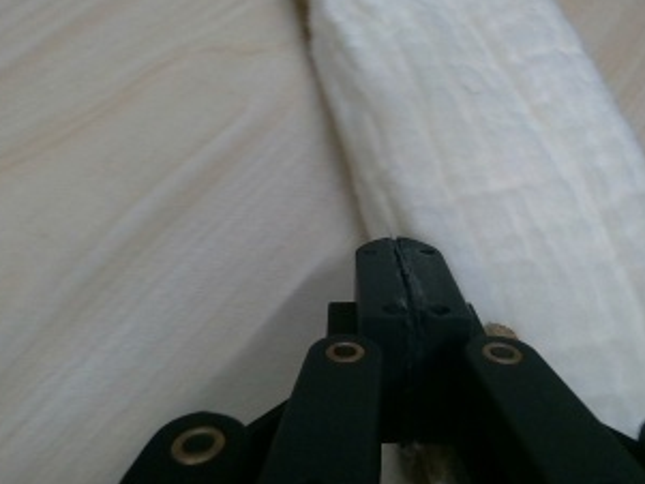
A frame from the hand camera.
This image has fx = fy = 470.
In this picture, how far from the camera is the point at x=249, y=405?
(A) 0.074 meters (B) 0.107 meters
(B) 0.107 meters
What distance separates the point at x=245, y=243 from the camera?
(A) 0.030 meters (B) 0.048 meters (C) 0.121 meters (D) 0.076 meters
(C) 0.121 meters
How far does the camera sit from the point at x=232, y=386?
(A) 0.108 meters (B) 0.069 meters (C) 0.044 meters (D) 0.170 meters
(A) 0.108 meters
Depth ordering question: the point at x=532, y=170 in front of the point at x=193, y=435 relative to the camera?
(A) No (B) Yes
(A) No
Depth estimate for the point at x=534, y=281, please.
(A) 0.138 meters (B) 0.199 meters (C) 0.288 meters (D) 0.095 meters
(D) 0.095 meters
Distance of the point at x=421, y=420 from the lens?
(A) 0.038 meters (B) 0.019 meters (C) 0.009 meters (D) 0.077 meters
(D) 0.077 meters
